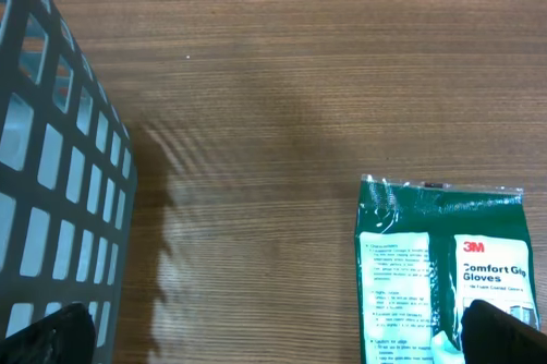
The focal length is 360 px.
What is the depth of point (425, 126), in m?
0.31
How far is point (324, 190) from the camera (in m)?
0.30
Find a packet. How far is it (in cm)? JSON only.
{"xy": [444, 250], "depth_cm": 26.7}
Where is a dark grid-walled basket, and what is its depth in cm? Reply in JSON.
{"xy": [34, 173], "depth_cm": 14.2}
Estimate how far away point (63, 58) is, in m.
0.17
